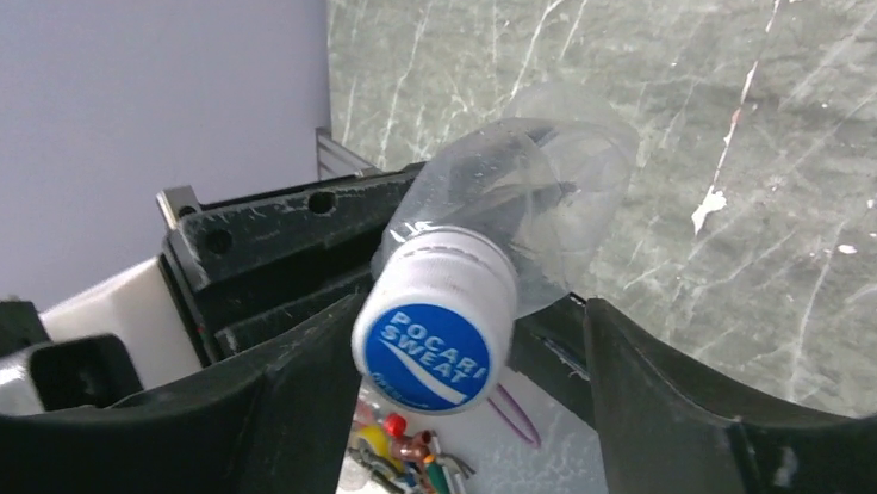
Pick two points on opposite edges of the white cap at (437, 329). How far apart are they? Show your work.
Real size ≈ 3.9 cm
Opposite edges: (398, 405), (484, 239)
Apparent size = √((484 − 398)² + (405 − 239)²) = 187 px
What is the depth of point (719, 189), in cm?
33.6
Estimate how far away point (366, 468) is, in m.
0.844
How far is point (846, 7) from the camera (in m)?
0.261
